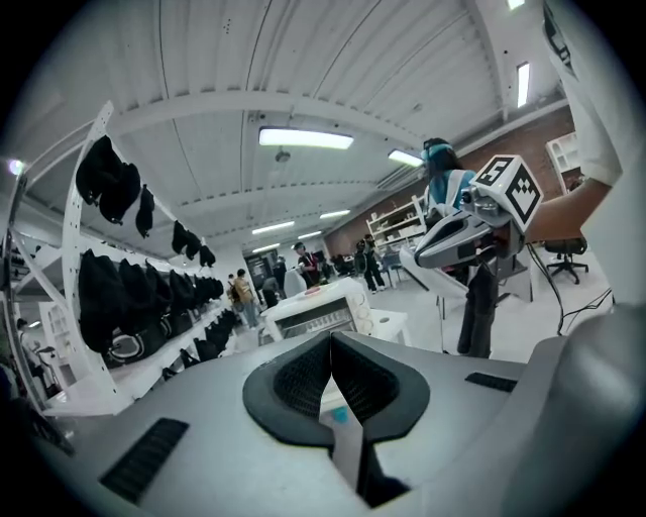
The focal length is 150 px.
the depth at pixel (318, 220) in feet? approx. 17.2 ft
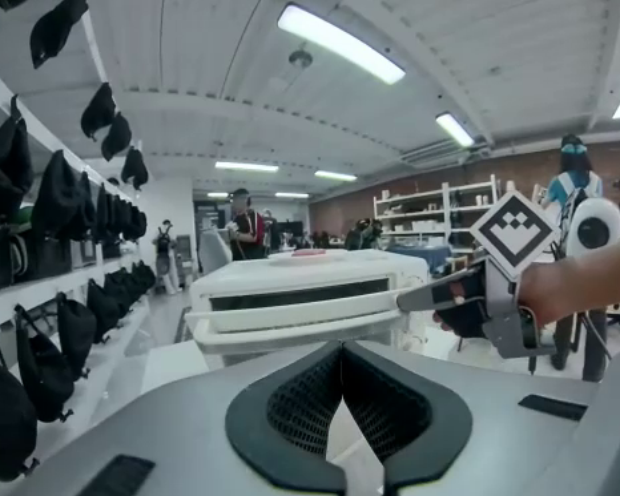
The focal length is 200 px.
the depth at pixel (194, 261) in feet? approx. 16.7 ft
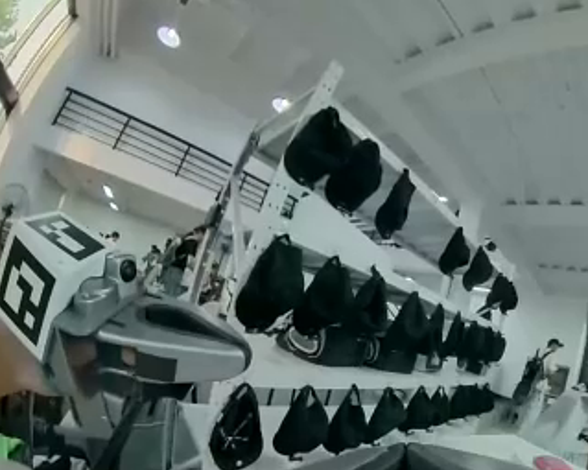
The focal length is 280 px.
the depth at pixel (351, 400) in feet? approx. 2.9 ft
